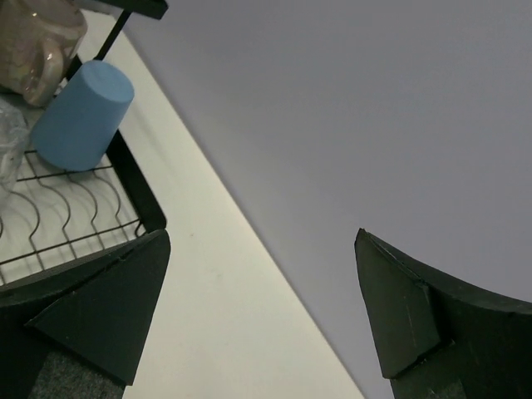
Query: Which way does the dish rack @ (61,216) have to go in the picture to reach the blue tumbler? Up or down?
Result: Up
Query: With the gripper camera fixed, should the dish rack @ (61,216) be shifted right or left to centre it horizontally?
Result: Right
